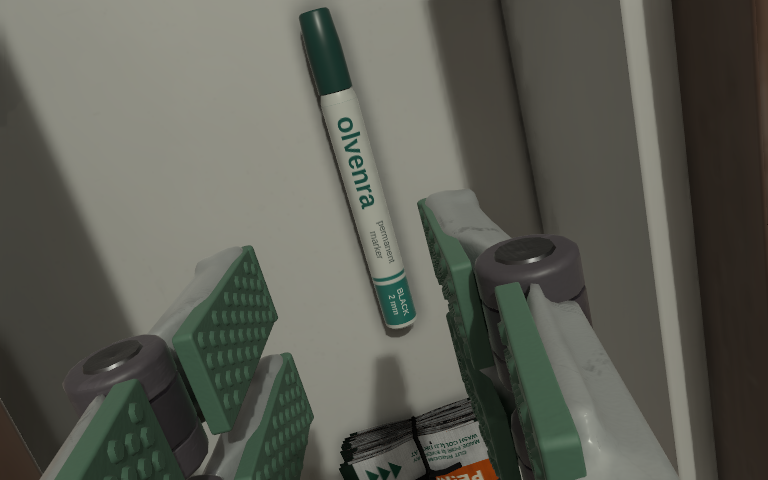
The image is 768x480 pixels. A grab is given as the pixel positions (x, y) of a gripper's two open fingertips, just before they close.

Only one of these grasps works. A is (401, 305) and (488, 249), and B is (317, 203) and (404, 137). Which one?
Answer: B

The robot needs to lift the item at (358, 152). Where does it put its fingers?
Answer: [[322, 188], [401, 167]]

